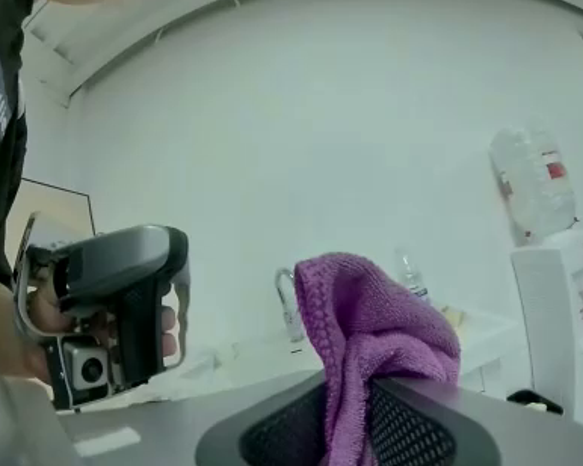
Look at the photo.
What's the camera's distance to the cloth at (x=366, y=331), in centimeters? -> Maybe 9.1 centimeters.
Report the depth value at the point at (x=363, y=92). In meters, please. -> That's 0.909 meters.
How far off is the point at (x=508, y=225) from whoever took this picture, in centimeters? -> Looks like 66.8 centimeters.
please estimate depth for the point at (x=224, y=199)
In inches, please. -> The point at (x=224, y=199) sits about 38.5 inches away.
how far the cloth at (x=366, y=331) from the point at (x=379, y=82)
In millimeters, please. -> roughly 1147 millimeters
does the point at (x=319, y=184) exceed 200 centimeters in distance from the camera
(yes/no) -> No
